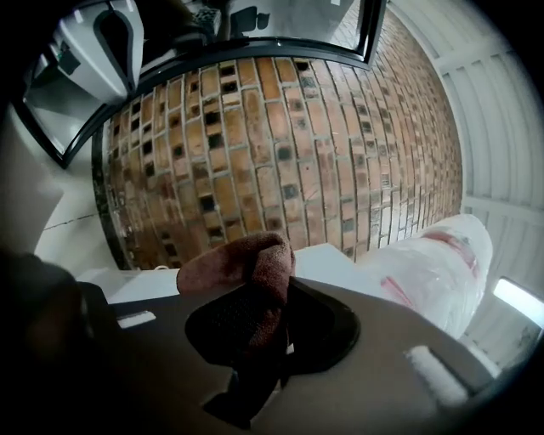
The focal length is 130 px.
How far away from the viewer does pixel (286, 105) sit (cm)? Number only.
30.3
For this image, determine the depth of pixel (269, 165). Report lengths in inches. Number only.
13.3
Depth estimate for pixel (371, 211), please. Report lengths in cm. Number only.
39.3
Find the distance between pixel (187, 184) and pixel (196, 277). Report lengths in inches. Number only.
12.2
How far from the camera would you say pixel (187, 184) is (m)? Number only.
0.328
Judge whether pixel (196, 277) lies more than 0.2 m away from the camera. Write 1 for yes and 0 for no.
0
